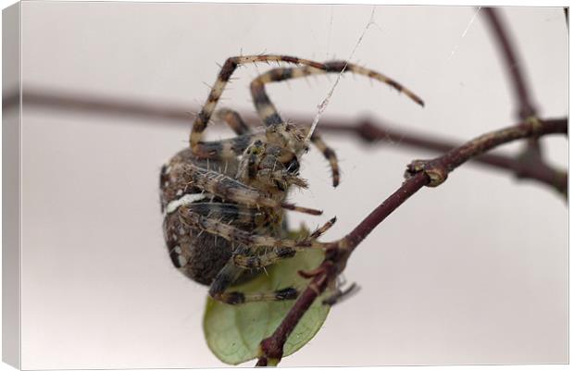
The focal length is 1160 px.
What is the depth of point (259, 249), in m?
0.084
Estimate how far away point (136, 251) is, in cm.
11.6
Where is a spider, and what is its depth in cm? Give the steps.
Location: (243, 186)
Edges: (199, 282), (301, 58)
Size in the image = sqrt((301 - 199)^2 + (282 - 58)^2) = 246 px
Real size ≈ 1.8 cm
Distance from the camera = focal length * real size / size in the image = 1160 * 1.8 / 246 = 8.5 cm
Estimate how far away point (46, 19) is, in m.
0.092
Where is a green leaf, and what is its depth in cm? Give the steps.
Location: (263, 315)
Edges: (210, 349), (323, 256)
Size in the image = sqrt((323 - 210)^2 + (349 - 256)^2) = 146 px
Real size ≈ 1.1 cm
Distance from the camera = focal length * real size / size in the image = 1160 * 1.1 / 146 = 8.7 cm
